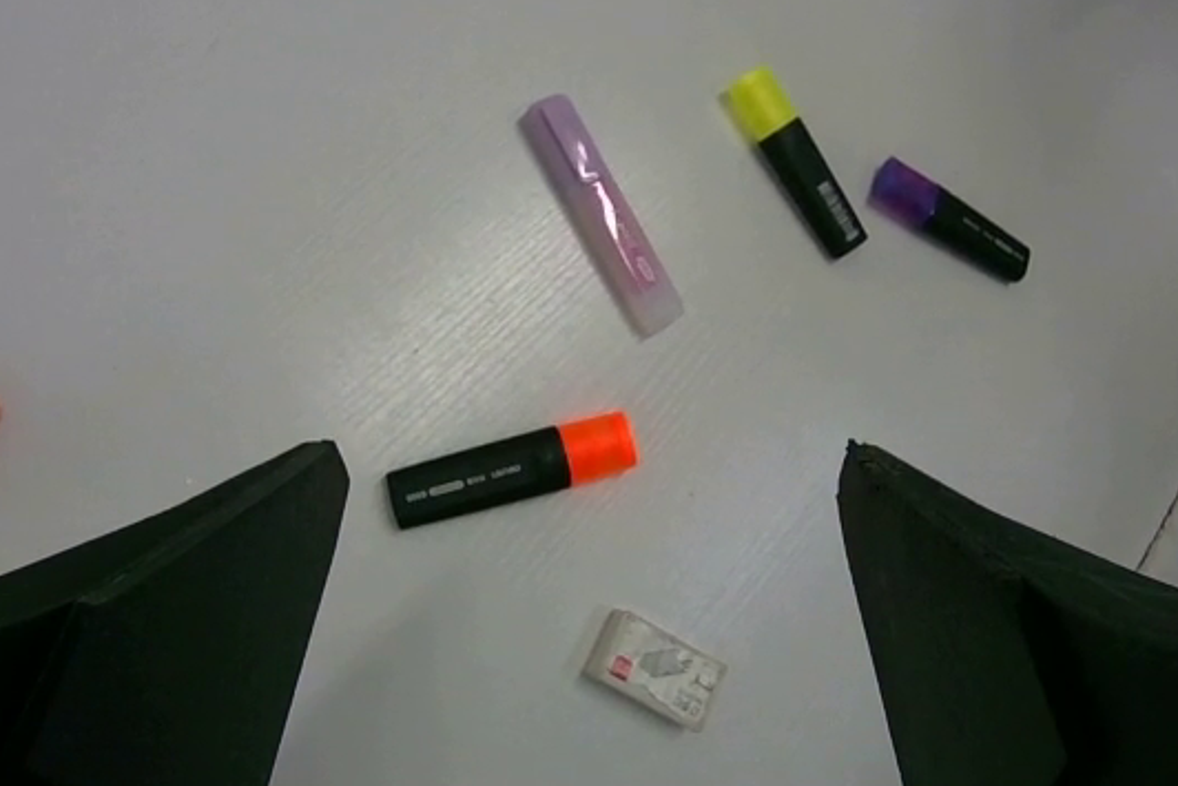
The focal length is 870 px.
(1) If fog creeps into the image from the top edge, which of the tiny white eraser seen at (641, 663) or the orange-capped highlighter seen at (581, 452) is swallowed first?
Solution: the orange-capped highlighter
(2) Suppose you tipped the photo onto its side so its top edge faced right. Which of the pale lilac marker seen at (605, 222) or the tiny white eraser seen at (641, 663) would sit nearer the right edge?
Solution: the pale lilac marker
